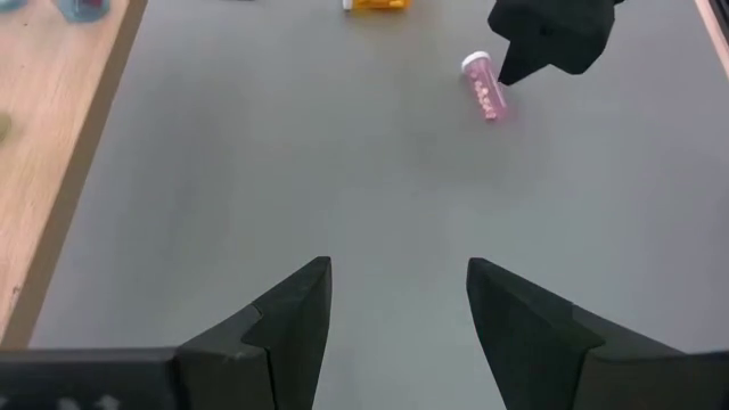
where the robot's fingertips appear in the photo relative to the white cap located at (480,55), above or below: below
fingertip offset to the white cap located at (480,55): 10.3 centimeters to the right, 7.4 centimeters up and 30.8 centimeters forward
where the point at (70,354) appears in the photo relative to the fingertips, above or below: below
